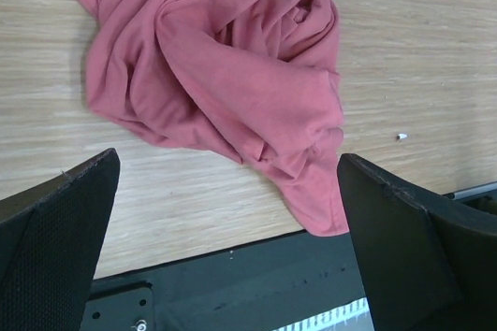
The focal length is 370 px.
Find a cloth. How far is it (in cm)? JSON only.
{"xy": [214, 49], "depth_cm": 28.3}
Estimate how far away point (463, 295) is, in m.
0.069
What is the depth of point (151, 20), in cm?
29.1
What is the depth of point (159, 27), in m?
0.292
